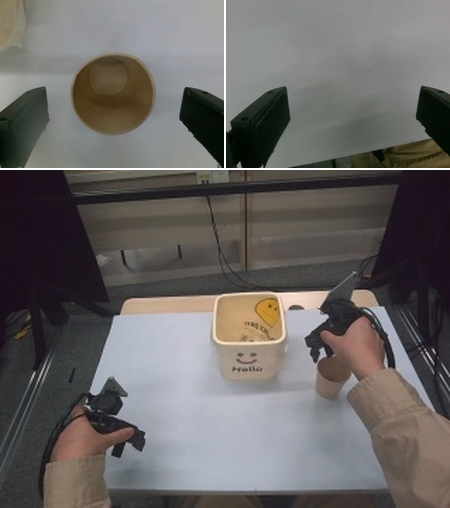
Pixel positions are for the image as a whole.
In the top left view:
Prompt: Estimate the distance between the camera and the cup located at column 112, row 93. Measure in cm. Tell me briefly.
Response: Around 21.6 centimetres.

Prompt: Tell me which of the spot at pixel column 50, row 43 and the spot at pixel column 183, row 79 is more distant from the lens. Answer in a sentence.
Response: The spot at pixel column 183, row 79, it's more distant.

Prompt: Guess how far the spot at pixel column 135, row 160 is from the lens. Measure in cm. Tell me briefly.
Response: Roughly 25.7 centimetres from the viewpoint.

Prompt: distance camera the spot at pixel column 4, row 155
Measure in cm. Tell me briefly.
Response: Maybe 5.9 centimetres.

